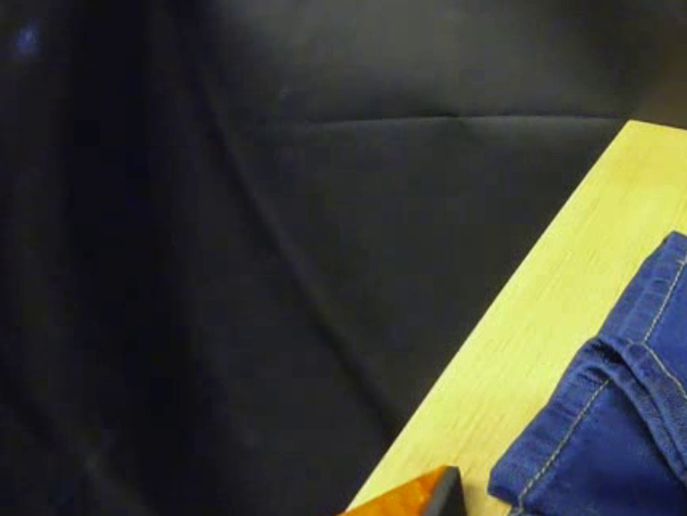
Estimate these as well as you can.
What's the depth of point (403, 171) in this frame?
47.2 cm
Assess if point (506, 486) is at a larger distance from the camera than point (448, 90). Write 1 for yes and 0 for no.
0
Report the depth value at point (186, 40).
48.3 cm
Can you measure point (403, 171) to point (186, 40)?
28.7 cm
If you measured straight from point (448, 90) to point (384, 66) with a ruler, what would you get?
6.3 cm
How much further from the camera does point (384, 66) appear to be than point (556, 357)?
24.0 cm
